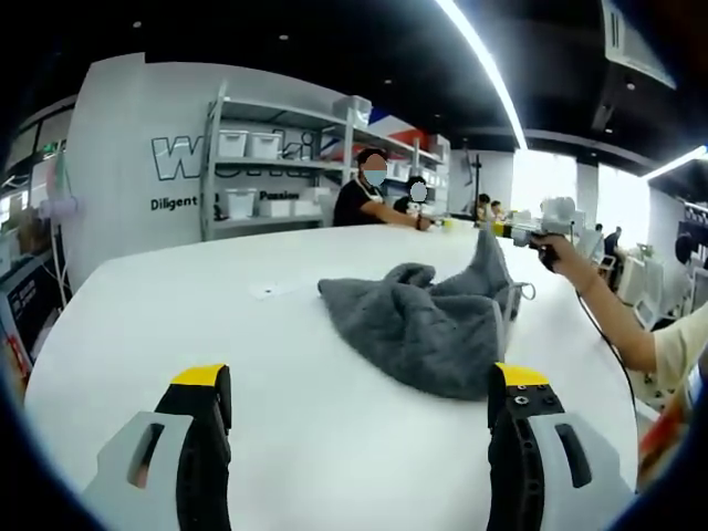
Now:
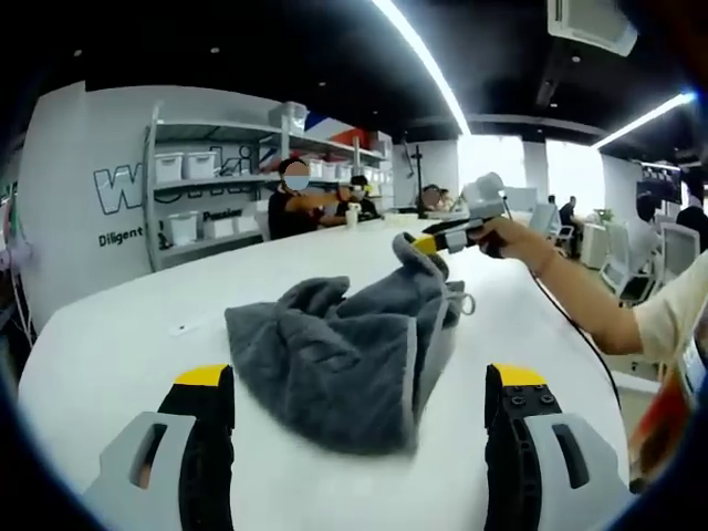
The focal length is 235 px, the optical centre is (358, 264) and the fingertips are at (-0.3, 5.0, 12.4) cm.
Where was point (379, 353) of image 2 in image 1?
[472, 323]
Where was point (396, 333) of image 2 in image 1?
[483, 310]
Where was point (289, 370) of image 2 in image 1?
[406, 330]
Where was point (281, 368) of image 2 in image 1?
[396, 329]
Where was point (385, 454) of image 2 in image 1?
[478, 401]
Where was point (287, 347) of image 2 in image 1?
[403, 312]
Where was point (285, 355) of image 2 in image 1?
[401, 319]
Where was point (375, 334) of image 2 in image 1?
[467, 310]
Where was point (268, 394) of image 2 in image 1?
[378, 350]
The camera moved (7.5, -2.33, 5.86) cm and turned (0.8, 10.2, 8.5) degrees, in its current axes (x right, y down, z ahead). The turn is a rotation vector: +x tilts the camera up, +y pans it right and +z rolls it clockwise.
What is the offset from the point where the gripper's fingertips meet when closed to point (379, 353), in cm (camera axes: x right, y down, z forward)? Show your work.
In image 1: (472, 323)
Lens distortion: too large to triangulate
Estimated depth ≈ 19.6 cm
Right of the camera ≈ 1.9 cm
Down from the camera ≈ 7.8 cm
Offset = (right, down, depth) - fingertips = (1.9, 7.8, 19.6) - (-0.3, 5.0, 12.4) = (2.2, 2.8, 7.2) cm
If I closed now, would that point be between the fingertips? no
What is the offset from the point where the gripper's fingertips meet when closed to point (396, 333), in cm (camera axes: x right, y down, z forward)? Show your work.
In image 1: (483, 310)
Lens distortion: too large to triangulate
Estimated depth ≈ 20.8 cm
Right of the camera ≈ 3.5 cm
Down from the camera ≈ 6.3 cm
Offset = (right, down, depth) - fingertips = (3.5, 6.3, 20.8) - (-0.3, 5.0, 12.4) = (3.8, 1.3, 8.4) cm
If I closed now, would that point be between the fingertips? no
